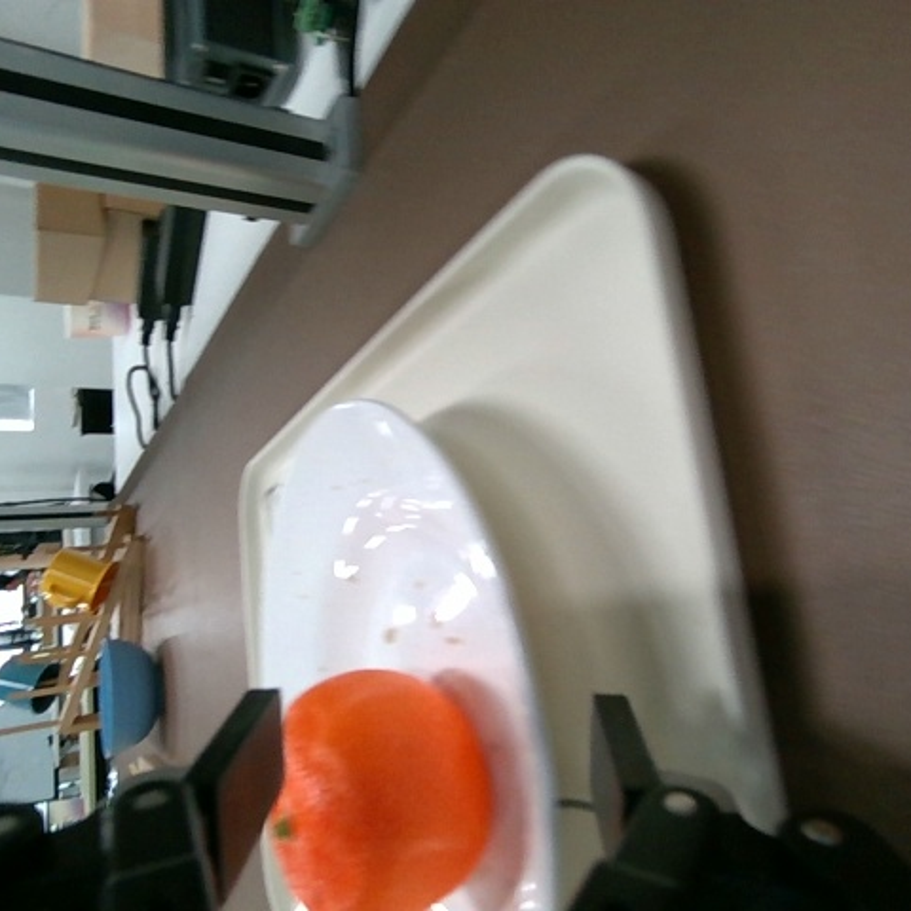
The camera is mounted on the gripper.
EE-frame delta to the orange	1.9 centimetres to the left, 4.2 centimetres down, 3.1 centimetres forward
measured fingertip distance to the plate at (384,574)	13.3 centimetres
